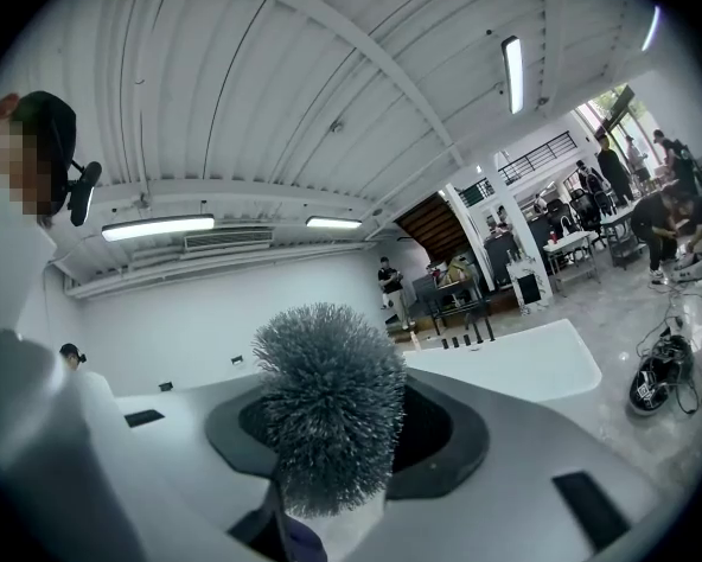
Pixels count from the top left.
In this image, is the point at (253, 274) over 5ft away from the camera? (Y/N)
Y
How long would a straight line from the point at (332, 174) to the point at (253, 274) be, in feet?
6.7
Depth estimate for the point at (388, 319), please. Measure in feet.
14.9
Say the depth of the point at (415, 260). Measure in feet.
20.0
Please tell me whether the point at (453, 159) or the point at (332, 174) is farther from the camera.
point at (453, 159)
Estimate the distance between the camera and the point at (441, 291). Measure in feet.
10.2
